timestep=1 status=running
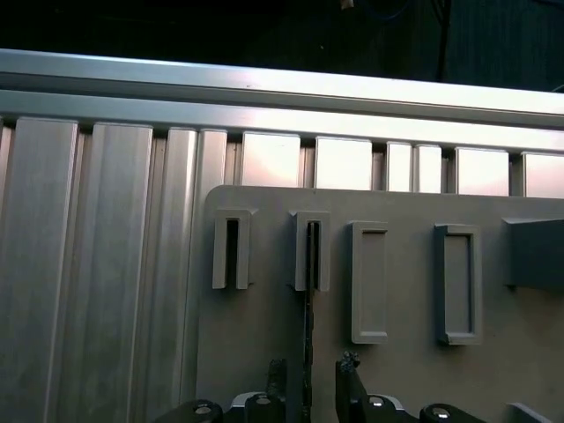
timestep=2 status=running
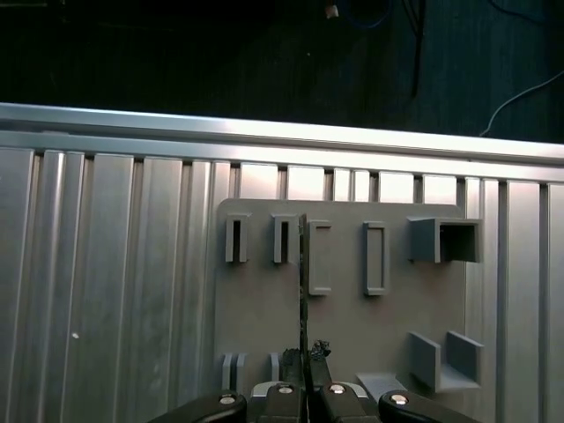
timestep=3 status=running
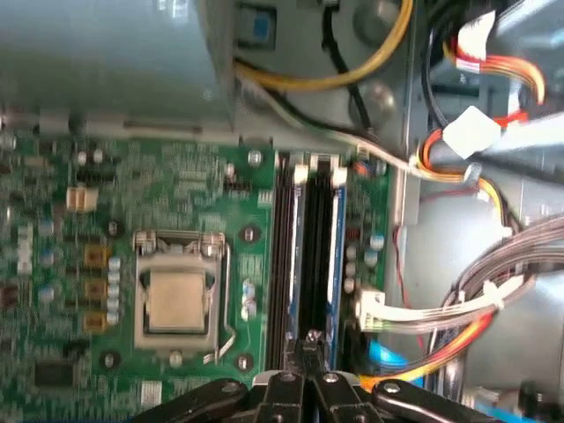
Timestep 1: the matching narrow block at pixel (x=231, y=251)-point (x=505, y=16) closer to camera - the matching narrow block at pixel (x=231, y=251)
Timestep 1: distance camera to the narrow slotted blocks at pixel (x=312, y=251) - 15.8 cm
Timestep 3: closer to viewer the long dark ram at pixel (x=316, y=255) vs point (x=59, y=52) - point (x=59, y=52)
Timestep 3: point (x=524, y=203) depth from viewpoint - 17.1 cm
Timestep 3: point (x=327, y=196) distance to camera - 19.3 cm
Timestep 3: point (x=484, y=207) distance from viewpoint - 22.8 cm
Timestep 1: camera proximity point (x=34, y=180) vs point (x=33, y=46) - point (x=34, y=180)
